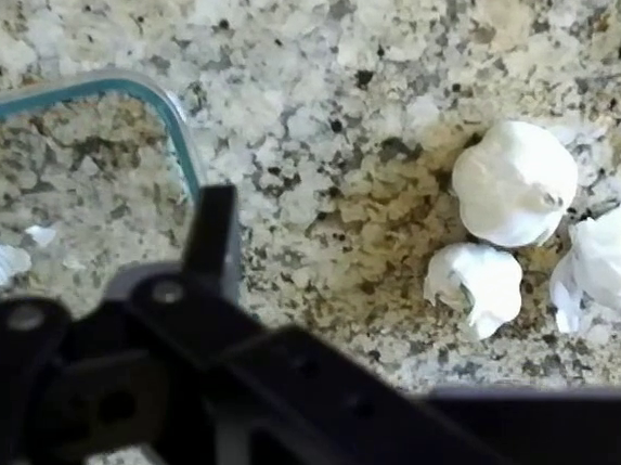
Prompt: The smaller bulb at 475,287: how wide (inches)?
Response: about 2.1 in

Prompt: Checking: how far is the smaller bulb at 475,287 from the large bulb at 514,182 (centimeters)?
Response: about 6.1 cm

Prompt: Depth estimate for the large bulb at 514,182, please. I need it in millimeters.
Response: about 365 mm

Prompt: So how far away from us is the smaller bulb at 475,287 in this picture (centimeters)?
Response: about 39.3 cm

